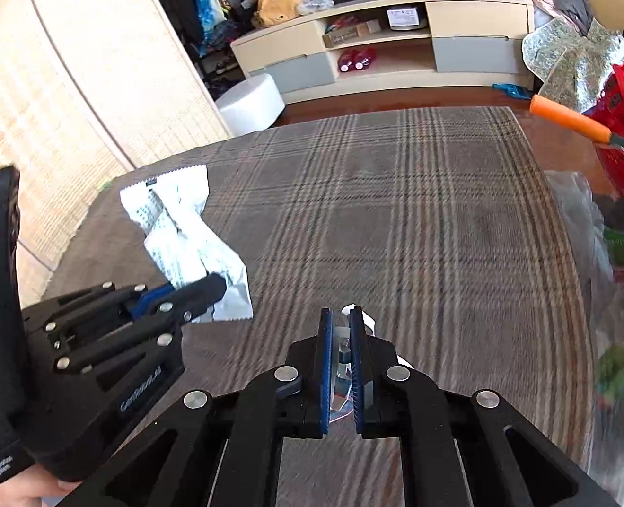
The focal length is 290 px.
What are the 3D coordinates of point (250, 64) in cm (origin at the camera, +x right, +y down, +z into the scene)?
(-34.5, -99.0, 128.0)

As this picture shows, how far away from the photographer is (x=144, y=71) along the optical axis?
30.27 inches

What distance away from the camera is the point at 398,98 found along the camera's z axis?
3.854 feet

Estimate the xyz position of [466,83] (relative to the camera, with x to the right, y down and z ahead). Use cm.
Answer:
(70.5, -79.4, 104.4)

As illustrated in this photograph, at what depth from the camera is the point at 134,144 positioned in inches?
32.13

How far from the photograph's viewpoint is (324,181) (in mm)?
324

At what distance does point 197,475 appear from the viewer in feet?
0.15

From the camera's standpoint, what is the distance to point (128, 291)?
0.15m

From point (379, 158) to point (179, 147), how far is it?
0.95 metres

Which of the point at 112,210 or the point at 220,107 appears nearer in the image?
the point at 112,210

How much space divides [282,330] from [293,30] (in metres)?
1.40

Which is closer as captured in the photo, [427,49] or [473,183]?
[473,183]

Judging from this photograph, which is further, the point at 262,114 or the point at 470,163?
the point at 262,114

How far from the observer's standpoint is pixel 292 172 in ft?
1.17

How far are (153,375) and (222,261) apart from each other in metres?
0.09

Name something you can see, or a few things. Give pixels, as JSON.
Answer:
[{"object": "clear plastic bag", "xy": [622, 291]}, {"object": "small clear scrap", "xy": [340, 371]}]

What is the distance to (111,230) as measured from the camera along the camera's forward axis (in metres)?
0.49

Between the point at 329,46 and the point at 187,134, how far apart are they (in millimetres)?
780
